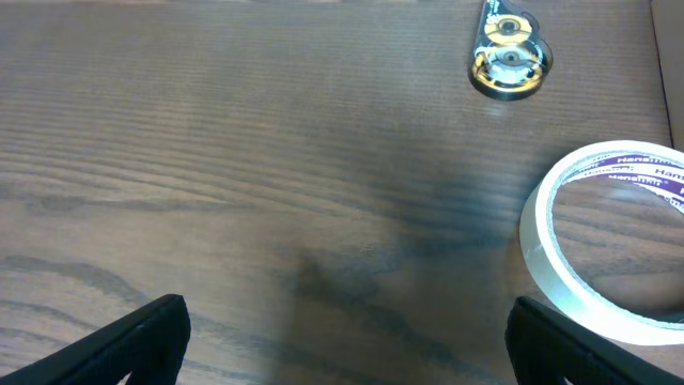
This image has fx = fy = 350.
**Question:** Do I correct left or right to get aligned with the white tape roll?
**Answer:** right

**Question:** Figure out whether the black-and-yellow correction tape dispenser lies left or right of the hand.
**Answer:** right

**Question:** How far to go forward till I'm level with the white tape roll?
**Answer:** 8.6 cm

